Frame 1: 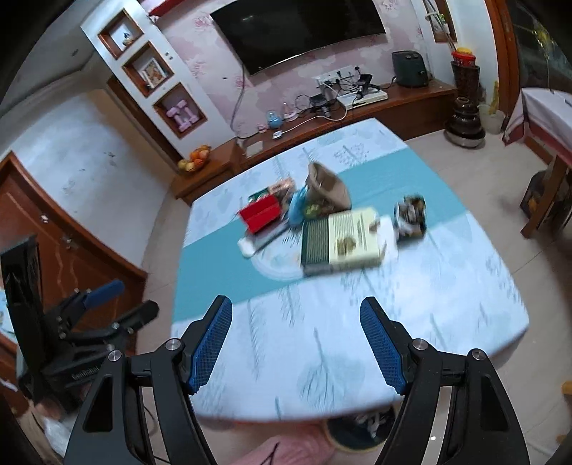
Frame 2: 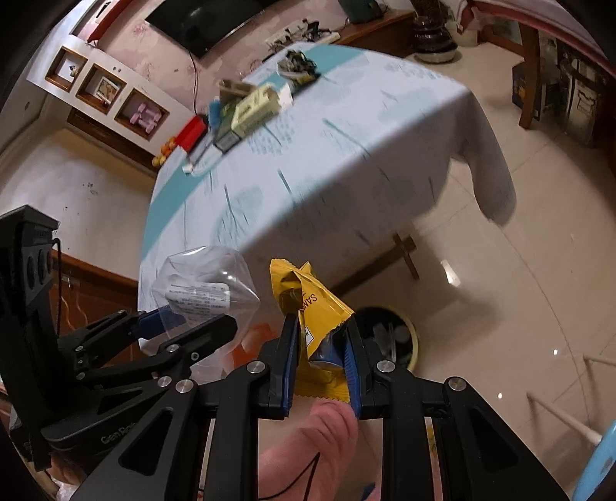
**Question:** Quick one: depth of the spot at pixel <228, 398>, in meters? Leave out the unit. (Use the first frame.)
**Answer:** 0.316

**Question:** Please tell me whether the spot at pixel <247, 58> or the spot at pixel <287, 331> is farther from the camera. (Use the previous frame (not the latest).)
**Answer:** spot at pixel <247, 58>

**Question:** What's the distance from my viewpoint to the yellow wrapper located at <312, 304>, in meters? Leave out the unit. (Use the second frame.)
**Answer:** 0.113

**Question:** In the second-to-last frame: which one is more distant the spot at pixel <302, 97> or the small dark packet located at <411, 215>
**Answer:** spot at pixel <302, 97>

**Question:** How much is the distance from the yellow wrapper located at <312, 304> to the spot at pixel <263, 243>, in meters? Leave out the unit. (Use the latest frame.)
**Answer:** 0.158

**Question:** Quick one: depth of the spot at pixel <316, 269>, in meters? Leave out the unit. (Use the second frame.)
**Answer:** 0.323

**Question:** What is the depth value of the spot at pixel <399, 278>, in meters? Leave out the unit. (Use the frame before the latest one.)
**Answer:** 0.322

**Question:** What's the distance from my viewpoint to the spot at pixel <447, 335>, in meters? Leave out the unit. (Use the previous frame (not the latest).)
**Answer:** 0.248

